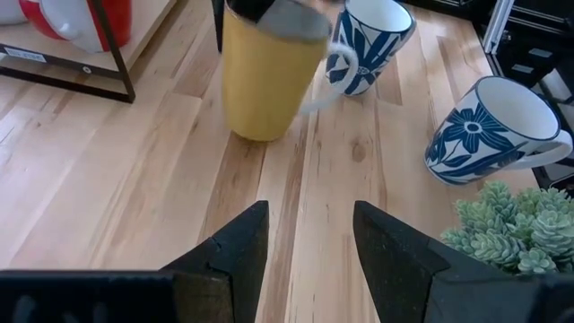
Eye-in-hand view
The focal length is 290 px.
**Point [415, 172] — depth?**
35.3 cm.

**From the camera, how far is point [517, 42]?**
61.6 cm.

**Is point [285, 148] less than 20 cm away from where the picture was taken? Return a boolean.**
False

